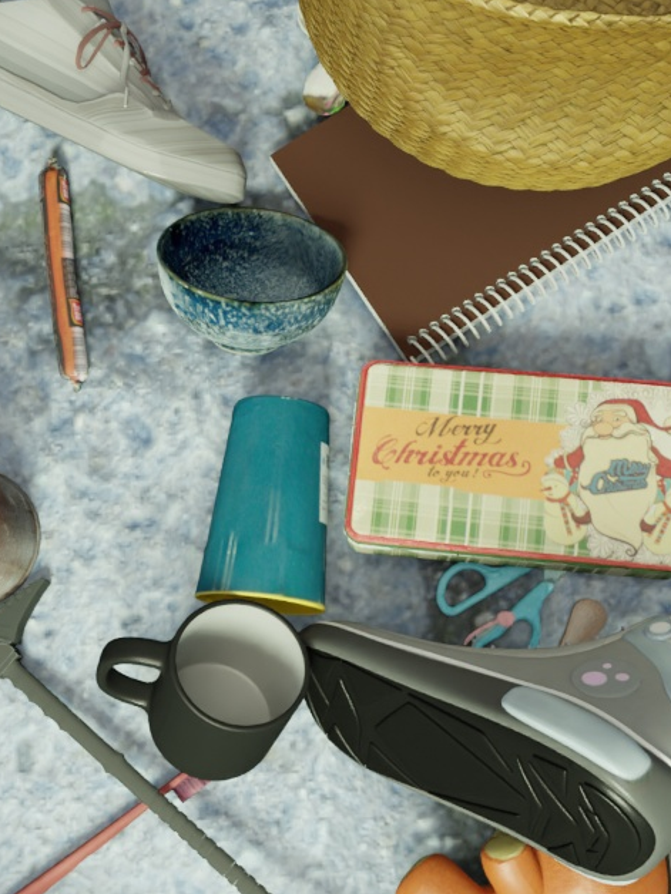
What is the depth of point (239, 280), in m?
0.762
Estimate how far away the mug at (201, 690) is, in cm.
74.3
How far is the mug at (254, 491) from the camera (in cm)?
77.8
